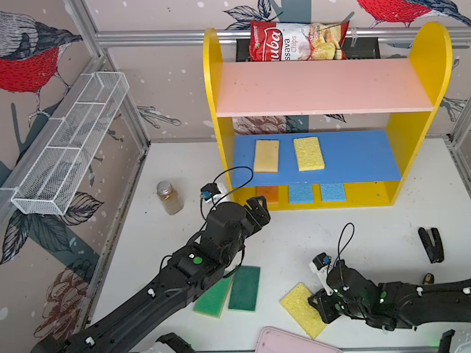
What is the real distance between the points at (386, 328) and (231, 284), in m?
0.416
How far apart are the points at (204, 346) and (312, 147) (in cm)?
60.5
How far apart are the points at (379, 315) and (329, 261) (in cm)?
17.4
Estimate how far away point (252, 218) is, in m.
0.702
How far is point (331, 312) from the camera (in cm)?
75.5
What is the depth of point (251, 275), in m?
0.884
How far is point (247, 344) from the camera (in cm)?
79.6
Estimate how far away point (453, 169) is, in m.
1.157
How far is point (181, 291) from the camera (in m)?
0.524
